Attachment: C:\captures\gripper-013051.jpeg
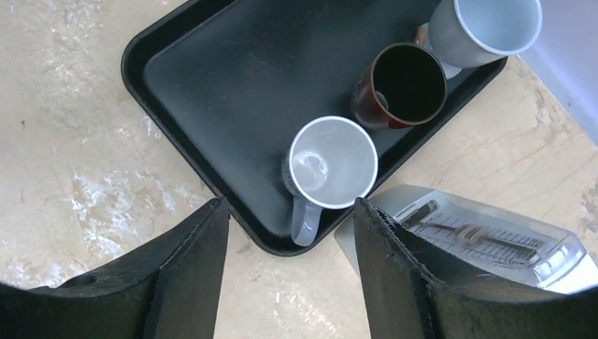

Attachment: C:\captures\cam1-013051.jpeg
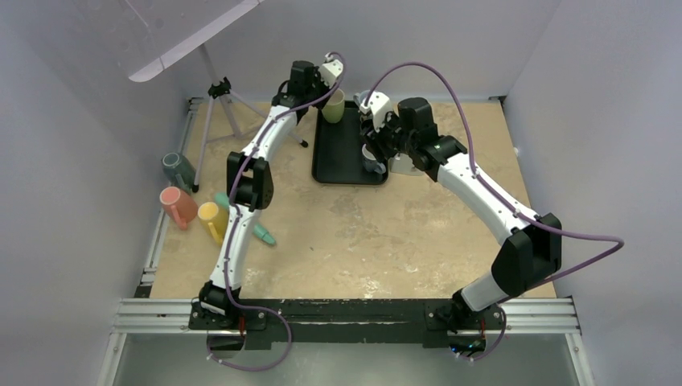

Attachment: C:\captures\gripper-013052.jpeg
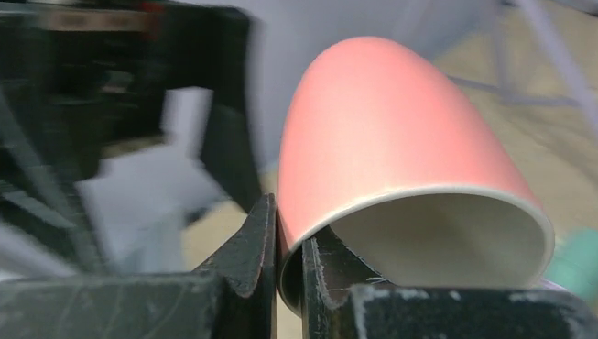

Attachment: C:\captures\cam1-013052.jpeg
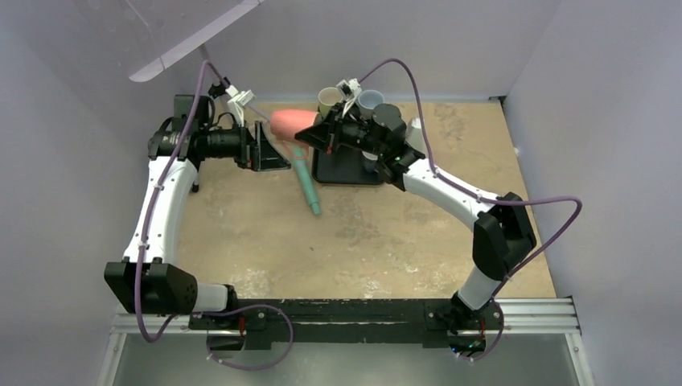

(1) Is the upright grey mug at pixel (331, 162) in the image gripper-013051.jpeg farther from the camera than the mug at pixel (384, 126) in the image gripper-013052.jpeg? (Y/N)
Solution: Y
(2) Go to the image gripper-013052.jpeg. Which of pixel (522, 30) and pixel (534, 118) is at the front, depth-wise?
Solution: Pixel (534, 118)
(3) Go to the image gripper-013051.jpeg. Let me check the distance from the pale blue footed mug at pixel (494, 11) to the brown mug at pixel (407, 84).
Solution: 11.1 centimeters
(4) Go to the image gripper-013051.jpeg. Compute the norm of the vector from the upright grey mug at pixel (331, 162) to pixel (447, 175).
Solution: 13.4 centimeters
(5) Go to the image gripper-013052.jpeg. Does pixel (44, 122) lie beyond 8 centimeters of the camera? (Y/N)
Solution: Y
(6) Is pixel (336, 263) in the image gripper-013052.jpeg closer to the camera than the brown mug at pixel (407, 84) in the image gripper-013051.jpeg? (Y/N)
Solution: Y
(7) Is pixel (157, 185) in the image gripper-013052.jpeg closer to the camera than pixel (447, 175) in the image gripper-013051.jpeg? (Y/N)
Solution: N
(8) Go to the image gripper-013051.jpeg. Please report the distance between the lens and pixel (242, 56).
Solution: 38.0 centimeters
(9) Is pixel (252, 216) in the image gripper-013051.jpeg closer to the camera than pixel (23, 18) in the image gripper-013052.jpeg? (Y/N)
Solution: N
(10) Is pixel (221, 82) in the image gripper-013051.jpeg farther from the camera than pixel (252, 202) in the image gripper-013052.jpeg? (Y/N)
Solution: Y
